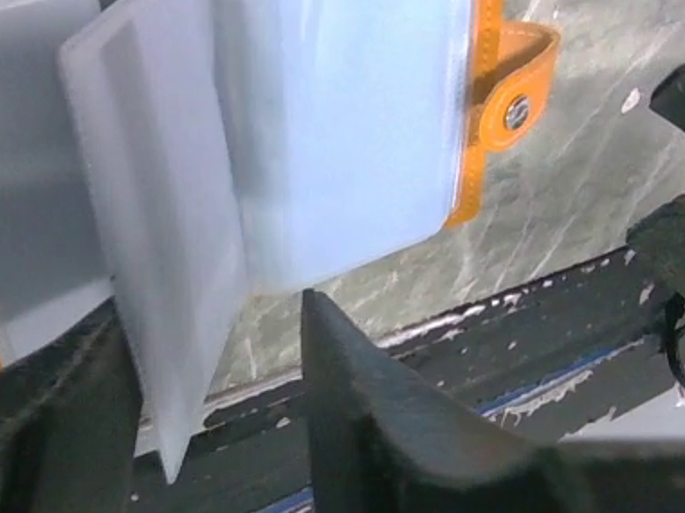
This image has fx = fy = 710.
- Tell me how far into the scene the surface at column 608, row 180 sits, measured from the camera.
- 29.7 centimeters
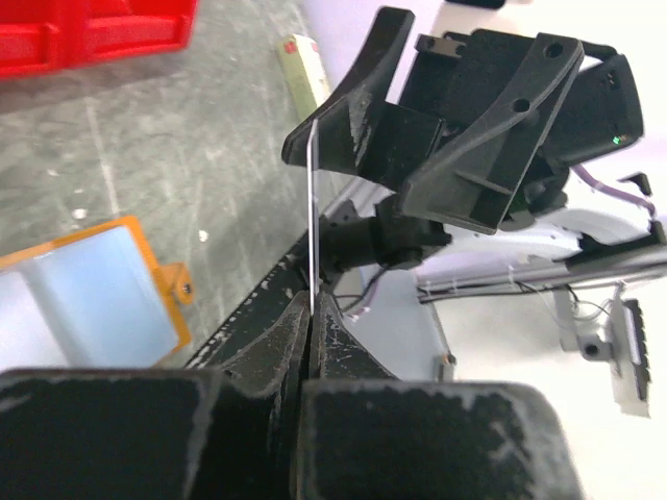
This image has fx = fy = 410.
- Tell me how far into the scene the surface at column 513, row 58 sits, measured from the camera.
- 21.3 centimeters
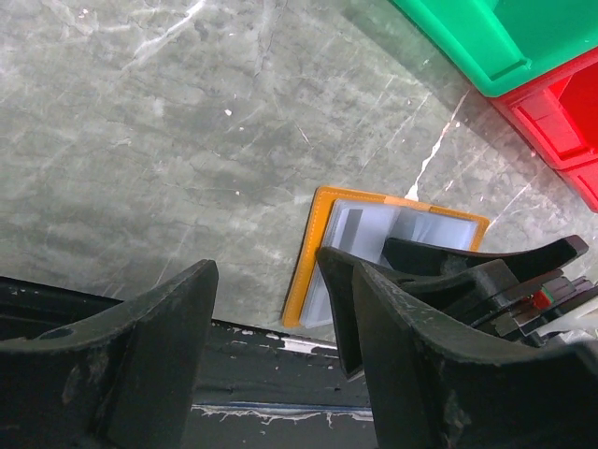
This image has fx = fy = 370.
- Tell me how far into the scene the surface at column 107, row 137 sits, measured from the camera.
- 16.8 centimeters
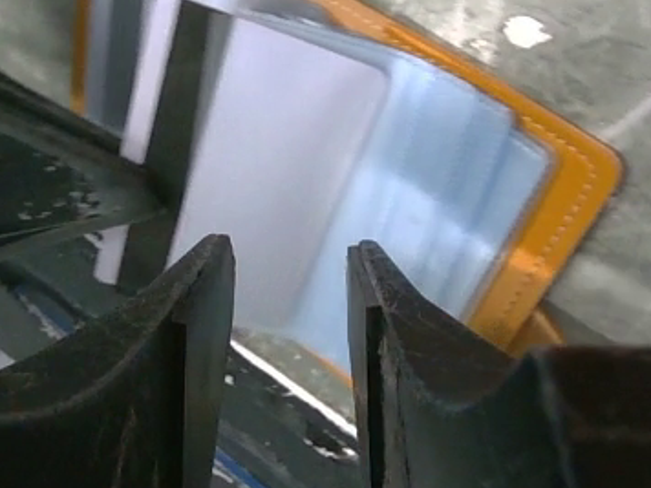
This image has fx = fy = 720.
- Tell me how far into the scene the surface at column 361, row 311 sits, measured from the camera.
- 10.4 centimeters
